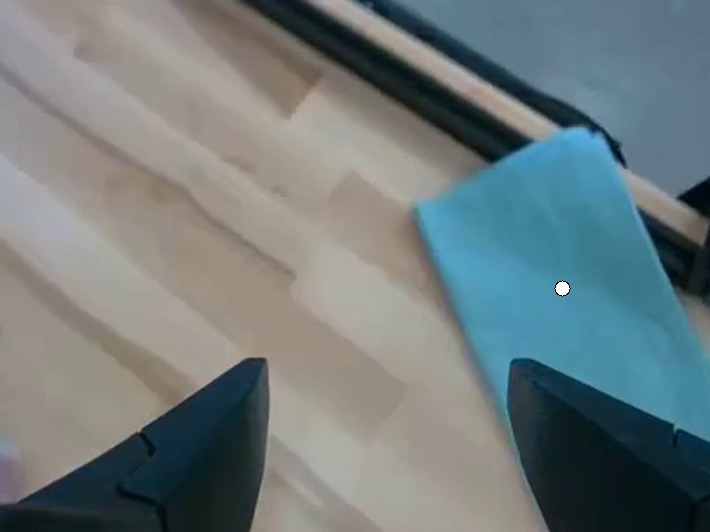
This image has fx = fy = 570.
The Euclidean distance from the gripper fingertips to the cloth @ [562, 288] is 0.252 m.
